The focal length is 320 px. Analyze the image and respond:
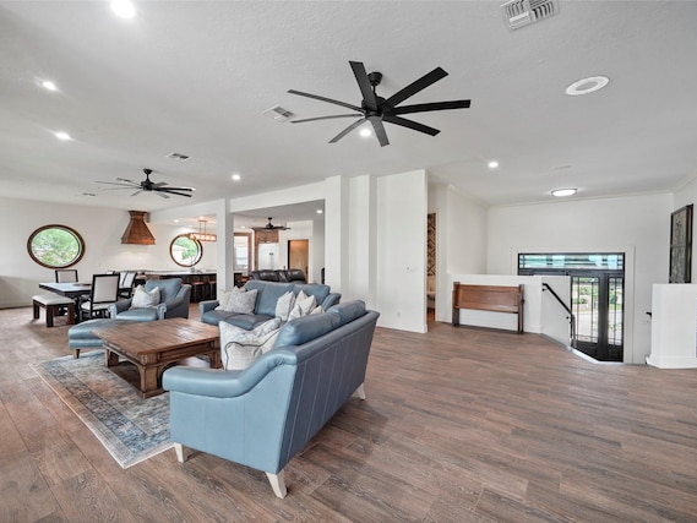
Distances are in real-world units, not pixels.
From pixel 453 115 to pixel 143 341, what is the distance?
13.3 ft

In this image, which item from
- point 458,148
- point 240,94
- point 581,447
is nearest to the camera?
point 581,447

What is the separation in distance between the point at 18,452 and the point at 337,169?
4994mm

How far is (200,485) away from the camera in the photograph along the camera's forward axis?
1.82 metres

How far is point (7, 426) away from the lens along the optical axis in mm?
2335

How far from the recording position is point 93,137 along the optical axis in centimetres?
395

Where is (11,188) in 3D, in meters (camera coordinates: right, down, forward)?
(-7.49, -1.63, 6.70)

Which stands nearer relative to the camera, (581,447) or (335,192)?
(581,447)

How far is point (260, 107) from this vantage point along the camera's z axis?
3193mm

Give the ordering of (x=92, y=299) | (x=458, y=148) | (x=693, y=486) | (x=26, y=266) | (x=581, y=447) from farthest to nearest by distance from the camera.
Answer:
1. (x=26, y=266)
2. (x=92, y=299)
3. (x=458, y=148)
4. (x=581, y=447)
5. (x=693, y=486)

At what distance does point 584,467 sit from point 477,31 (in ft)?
9.63

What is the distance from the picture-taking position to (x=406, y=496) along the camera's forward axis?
1819mm

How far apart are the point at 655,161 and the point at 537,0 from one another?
474 cm

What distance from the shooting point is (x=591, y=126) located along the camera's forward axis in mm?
3776

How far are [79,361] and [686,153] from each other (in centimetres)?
864

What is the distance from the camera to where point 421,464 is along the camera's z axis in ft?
6.89

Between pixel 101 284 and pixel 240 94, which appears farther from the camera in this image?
pixel 101 284

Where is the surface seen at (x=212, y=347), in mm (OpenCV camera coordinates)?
(-1505, 941, 3431)

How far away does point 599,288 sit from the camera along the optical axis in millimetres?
7990

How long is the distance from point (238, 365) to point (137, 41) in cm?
236

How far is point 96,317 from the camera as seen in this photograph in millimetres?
5900

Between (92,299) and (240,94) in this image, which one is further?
(92,299)

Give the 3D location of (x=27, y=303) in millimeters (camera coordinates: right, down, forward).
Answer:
(-8525, 1101, 8022)
